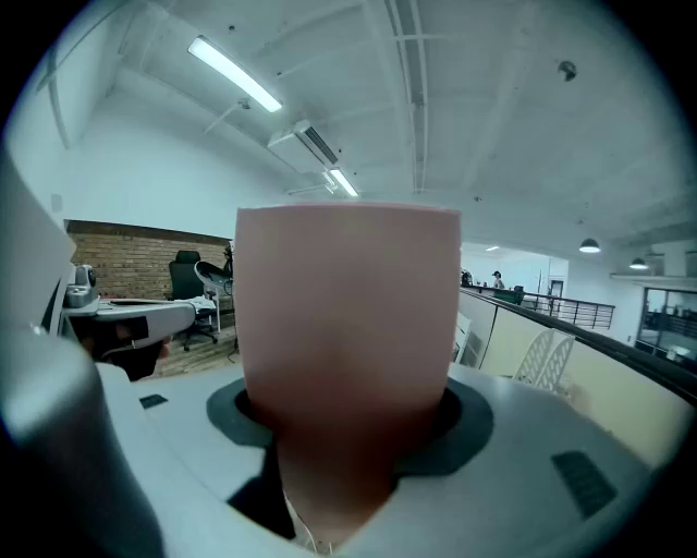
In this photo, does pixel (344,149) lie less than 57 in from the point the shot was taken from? No
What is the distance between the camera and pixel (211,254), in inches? 88.8 in from the camera.
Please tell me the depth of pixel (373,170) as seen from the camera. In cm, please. It's 328.4 cm away.
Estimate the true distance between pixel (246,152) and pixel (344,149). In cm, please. roughly 186.4 cm
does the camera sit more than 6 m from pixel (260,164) No
